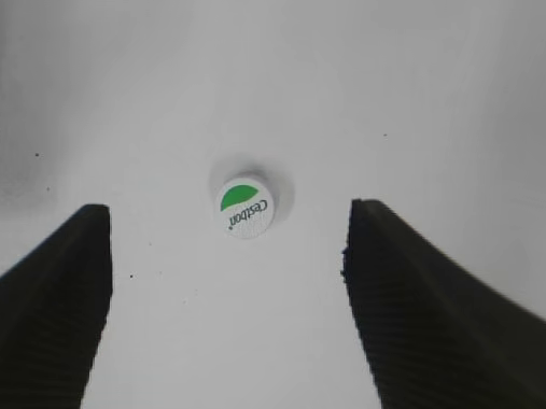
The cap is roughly 1 inch across.
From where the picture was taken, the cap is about 11 inches away.
